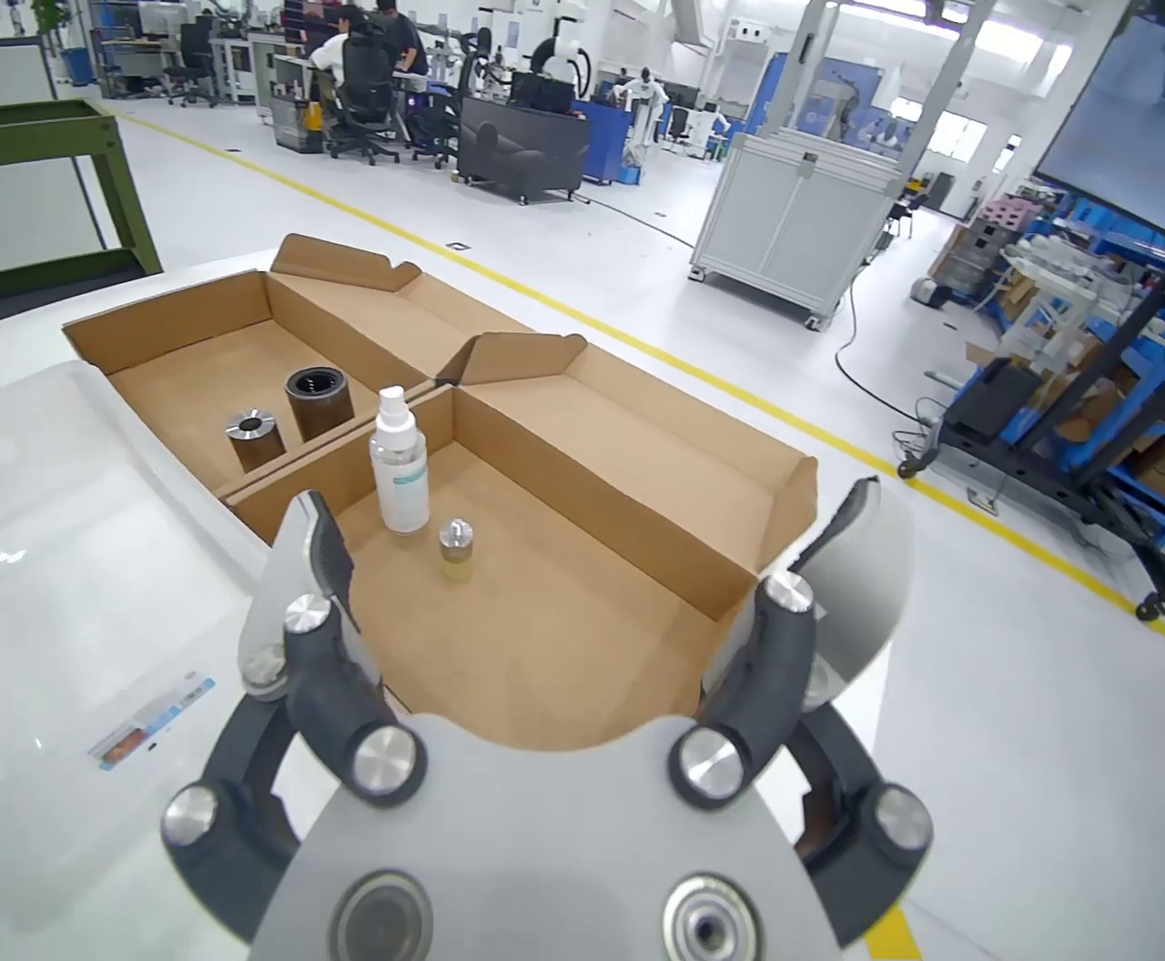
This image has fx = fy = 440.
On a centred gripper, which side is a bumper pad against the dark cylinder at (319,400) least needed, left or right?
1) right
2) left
1)
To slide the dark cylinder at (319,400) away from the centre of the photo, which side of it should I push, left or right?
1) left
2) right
2)
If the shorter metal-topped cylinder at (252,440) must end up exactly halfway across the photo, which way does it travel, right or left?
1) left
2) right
2)
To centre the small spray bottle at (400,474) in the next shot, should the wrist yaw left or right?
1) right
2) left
2)
